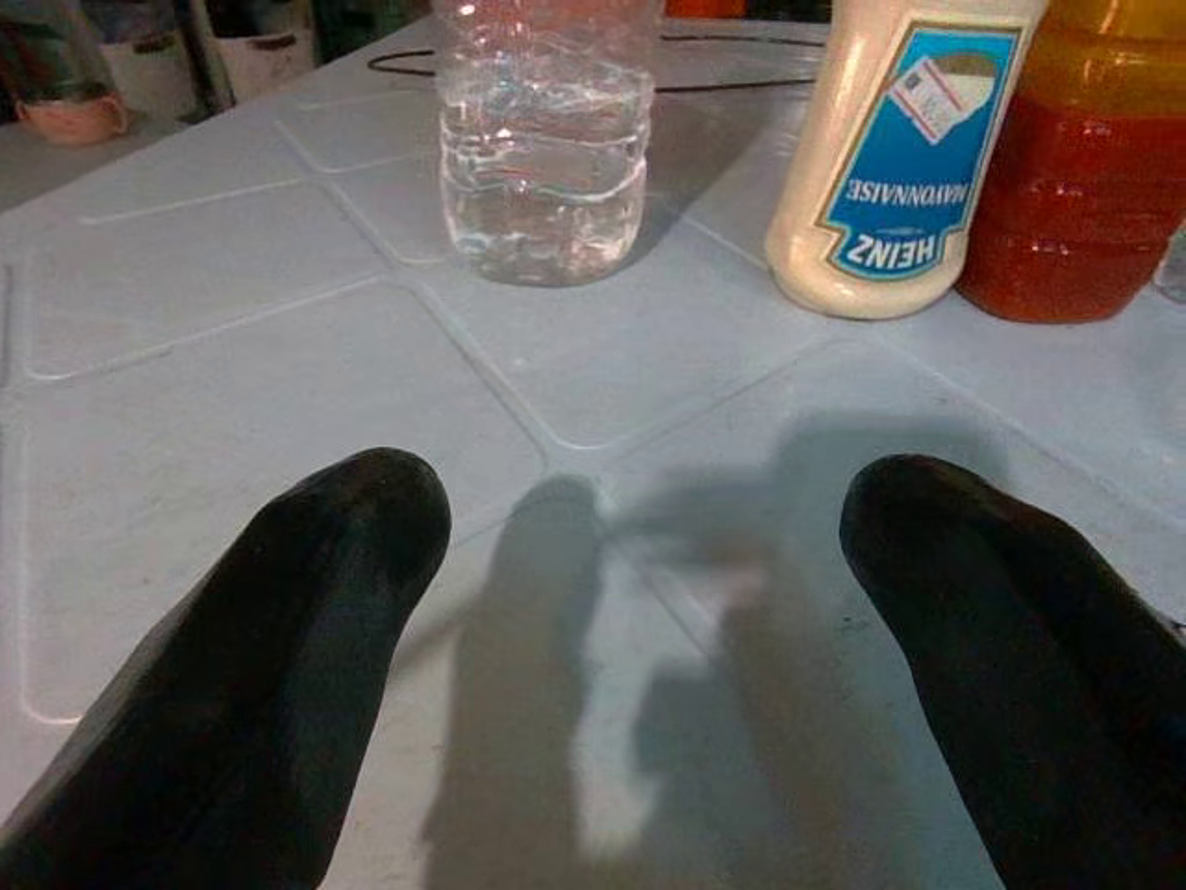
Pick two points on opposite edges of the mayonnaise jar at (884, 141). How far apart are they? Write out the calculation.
Actual size ≈ 5.3 cm
Edge pixels: (804, 118), (987, 172)
Size in pixels = sqrt((987 - 804)^2 + (172 - 118)^2) = 191 px
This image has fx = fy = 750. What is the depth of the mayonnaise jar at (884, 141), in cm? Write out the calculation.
Distance from the camera = focal length * actual size / size in pixels = 750 * 5.3 / 191 = 20.8 cm
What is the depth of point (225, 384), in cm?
18.7
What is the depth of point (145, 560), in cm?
14.1
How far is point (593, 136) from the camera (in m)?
0.209
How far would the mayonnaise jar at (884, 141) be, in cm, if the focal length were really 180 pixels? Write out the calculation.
Distance from the camera = focal length * actual size / size in pixels = 180 * 5.3 / 191 = 5.0 cm
